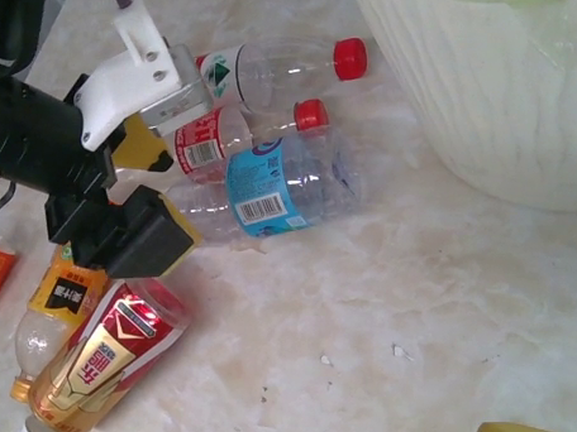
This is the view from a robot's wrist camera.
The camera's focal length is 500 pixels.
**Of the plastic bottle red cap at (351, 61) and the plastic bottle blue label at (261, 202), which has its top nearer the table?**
the plastic bottle red cap

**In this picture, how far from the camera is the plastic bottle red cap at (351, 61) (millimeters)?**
395mm

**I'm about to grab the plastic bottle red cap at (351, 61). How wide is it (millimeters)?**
25mm

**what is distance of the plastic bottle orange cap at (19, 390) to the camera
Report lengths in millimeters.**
450mm

